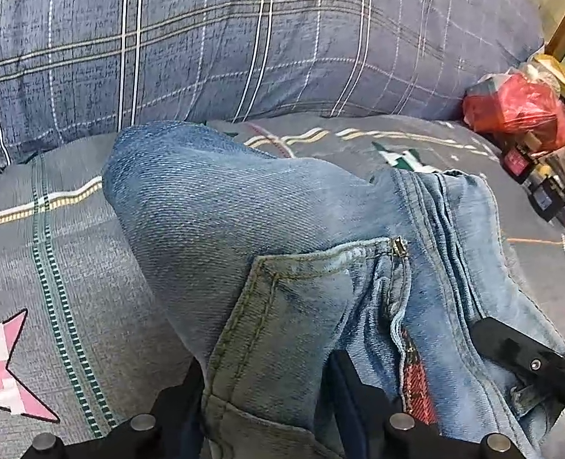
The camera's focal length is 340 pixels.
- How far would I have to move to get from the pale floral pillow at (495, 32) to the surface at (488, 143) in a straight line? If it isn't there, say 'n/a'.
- n/a
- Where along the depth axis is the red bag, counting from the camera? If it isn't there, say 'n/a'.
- about 52.4 centimetres
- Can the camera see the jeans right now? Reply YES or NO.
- YES
